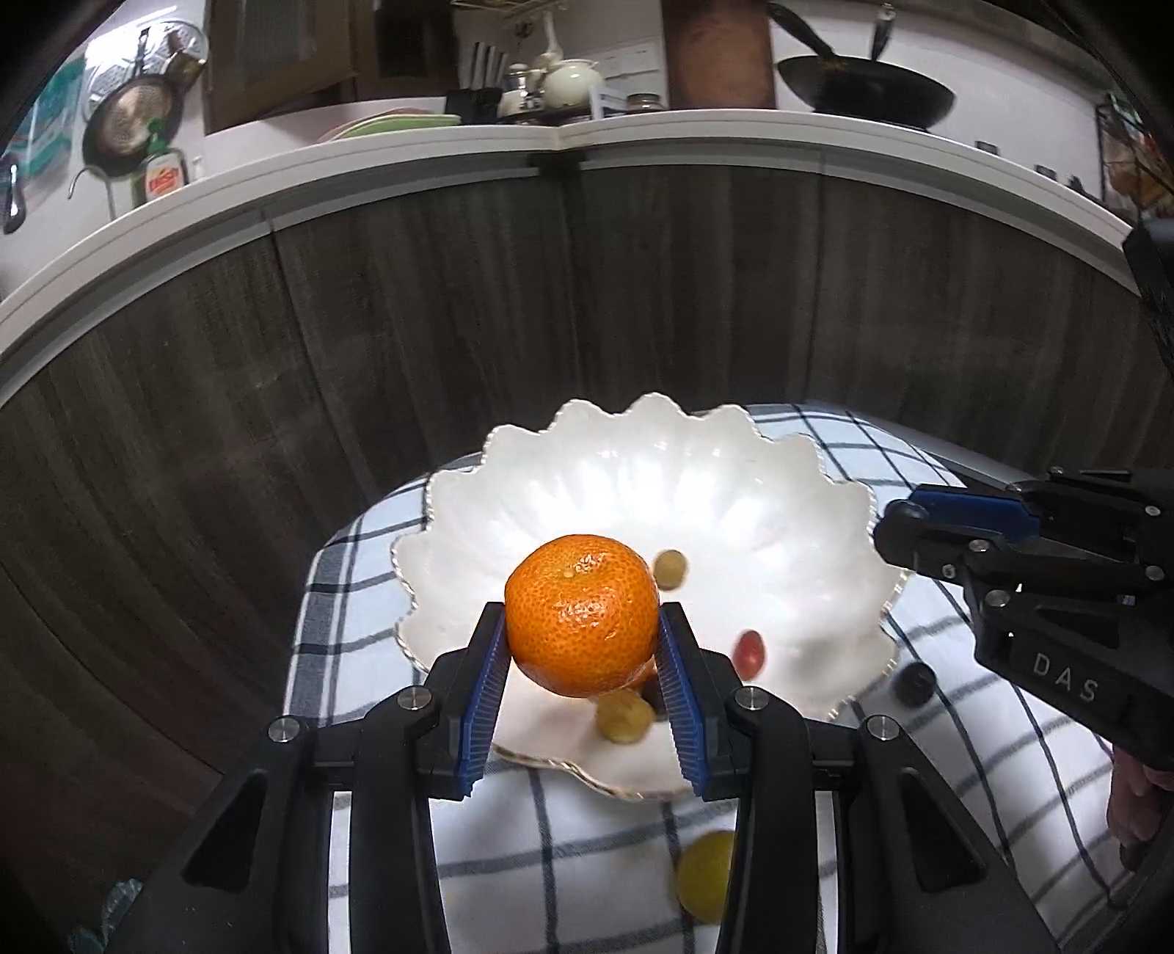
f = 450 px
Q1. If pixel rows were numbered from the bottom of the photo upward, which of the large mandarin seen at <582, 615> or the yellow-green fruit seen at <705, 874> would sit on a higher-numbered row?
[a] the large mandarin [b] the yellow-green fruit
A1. [a] the large mandarin

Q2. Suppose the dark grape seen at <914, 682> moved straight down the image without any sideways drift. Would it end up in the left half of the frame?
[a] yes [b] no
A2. [b] no

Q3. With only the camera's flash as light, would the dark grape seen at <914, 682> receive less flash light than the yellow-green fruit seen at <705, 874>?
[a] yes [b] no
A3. [a] yes

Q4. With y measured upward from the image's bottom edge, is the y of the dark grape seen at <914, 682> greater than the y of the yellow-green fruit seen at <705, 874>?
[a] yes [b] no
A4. [a] yes

